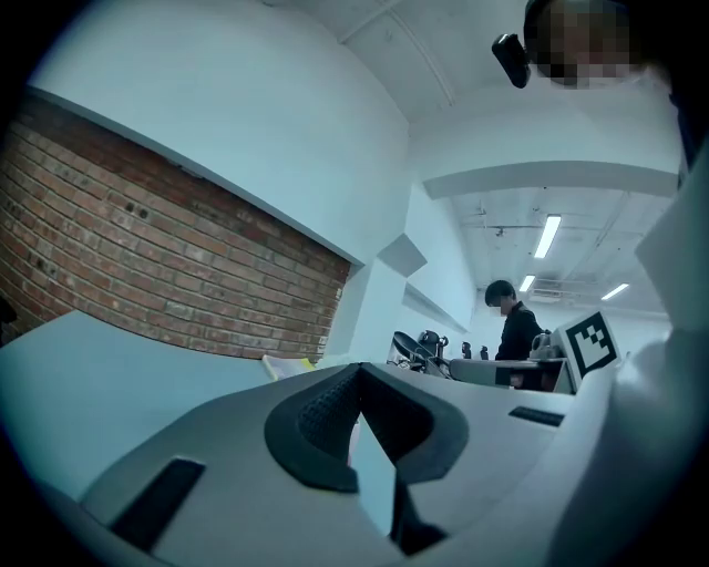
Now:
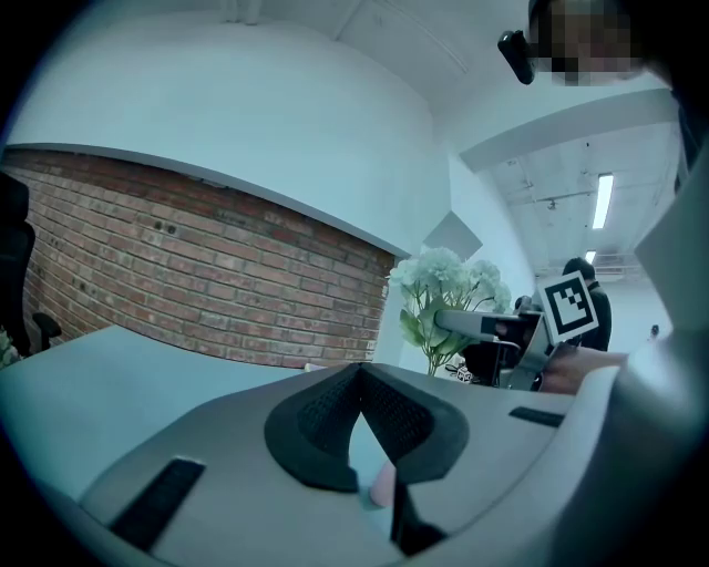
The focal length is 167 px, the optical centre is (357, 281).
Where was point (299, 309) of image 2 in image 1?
[261, 304]
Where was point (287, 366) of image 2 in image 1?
[247, 356]
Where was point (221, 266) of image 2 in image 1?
[189, 257]
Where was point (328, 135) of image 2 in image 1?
[310, 145]
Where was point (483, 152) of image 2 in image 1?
[444, 183]
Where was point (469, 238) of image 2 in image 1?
[415, 257]
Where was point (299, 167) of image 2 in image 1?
[278, 173]
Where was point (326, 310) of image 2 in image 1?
[285, 307]
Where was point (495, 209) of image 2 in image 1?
[447, 229]
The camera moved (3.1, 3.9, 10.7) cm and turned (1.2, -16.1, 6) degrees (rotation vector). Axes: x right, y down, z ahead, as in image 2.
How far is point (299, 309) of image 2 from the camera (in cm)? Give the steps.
Same point in image 1: (261, 304)
Lens distortion: too large to triangulate
Depth ~ 69.7 cm
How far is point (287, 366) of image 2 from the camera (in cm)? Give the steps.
Same point in image 1: (247, 356)
Lens distortion: too large to triangulate
Depth ~ 66.0 cm
